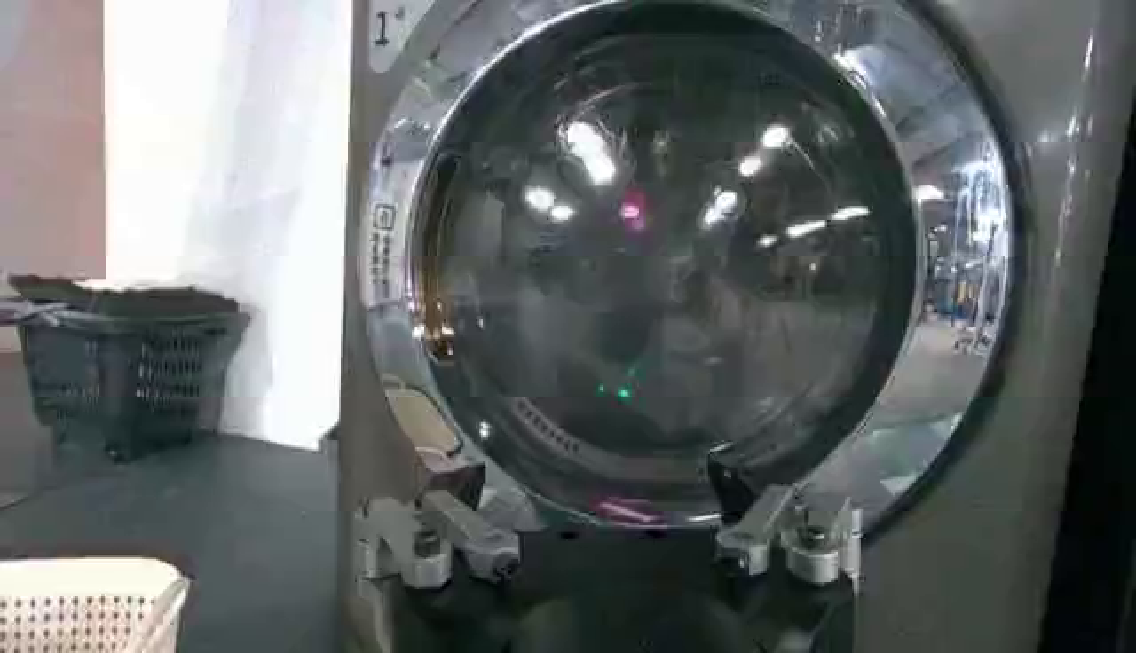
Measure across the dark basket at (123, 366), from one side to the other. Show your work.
Actual size: about 44.2 cm
Edge pixels: (119, 460), (132, 289)
Size in the image = sqrt((132 - 119)^2 + (460 - 289)^2) = 171 px
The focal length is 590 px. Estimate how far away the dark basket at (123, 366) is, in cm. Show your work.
Depth = focal length * actual size / size in the image = 590 * 44.2 / 171 = 152.5 cm
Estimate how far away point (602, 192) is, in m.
0.566
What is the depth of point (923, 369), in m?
0.463
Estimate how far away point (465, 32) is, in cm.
53.6
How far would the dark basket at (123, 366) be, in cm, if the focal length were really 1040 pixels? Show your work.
Depth = focal length * actual size / size in the image = 1040 * 44.2 / 171 = 268.8 cm
